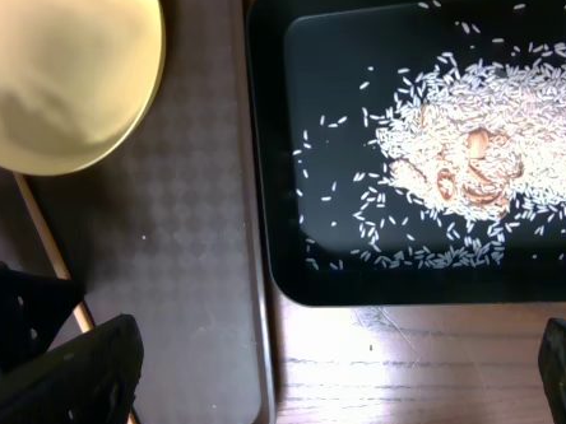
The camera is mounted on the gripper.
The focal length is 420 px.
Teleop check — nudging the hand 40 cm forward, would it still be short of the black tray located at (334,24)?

no

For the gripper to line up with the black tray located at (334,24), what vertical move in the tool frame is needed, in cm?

Should be 6.5 cm up.

